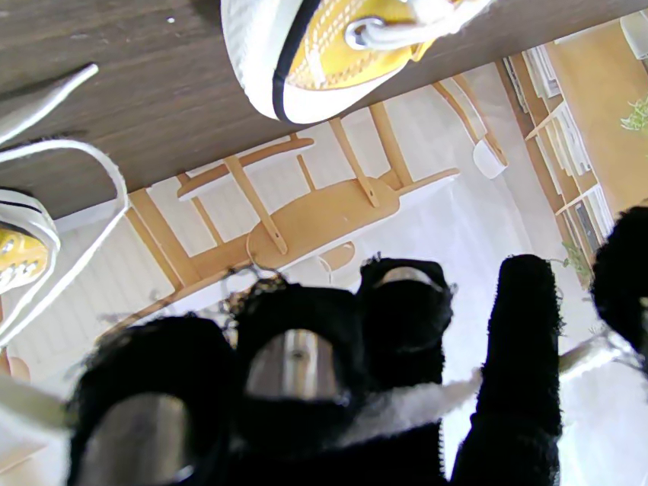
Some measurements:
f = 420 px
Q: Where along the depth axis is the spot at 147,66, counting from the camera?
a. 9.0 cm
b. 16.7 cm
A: b. 16.7 cm
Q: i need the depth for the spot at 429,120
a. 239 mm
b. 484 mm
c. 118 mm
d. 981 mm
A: b. 484 mm
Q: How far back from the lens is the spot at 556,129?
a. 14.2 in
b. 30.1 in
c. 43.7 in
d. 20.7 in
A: d. 20.7 in
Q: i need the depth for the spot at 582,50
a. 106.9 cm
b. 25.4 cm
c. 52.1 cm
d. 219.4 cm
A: c. 52.1 cm
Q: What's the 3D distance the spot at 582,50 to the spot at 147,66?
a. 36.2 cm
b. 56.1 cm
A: b. 56.1 cm
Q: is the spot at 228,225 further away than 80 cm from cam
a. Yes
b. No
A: b. No
